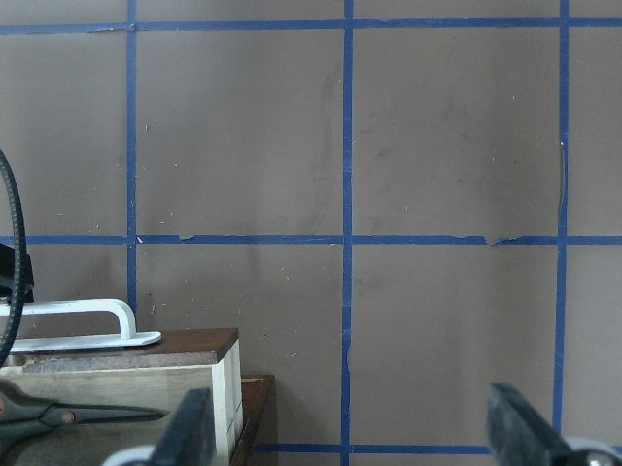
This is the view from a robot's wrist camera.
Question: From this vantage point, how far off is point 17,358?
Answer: around 34.4 cm

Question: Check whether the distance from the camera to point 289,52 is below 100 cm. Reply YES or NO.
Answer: YES

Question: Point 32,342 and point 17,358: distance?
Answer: around 3.4 cm

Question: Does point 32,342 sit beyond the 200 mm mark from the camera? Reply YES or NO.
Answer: YES

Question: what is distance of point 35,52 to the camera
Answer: around 50.8 cm

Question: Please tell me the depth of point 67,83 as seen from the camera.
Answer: around 50.8 cm

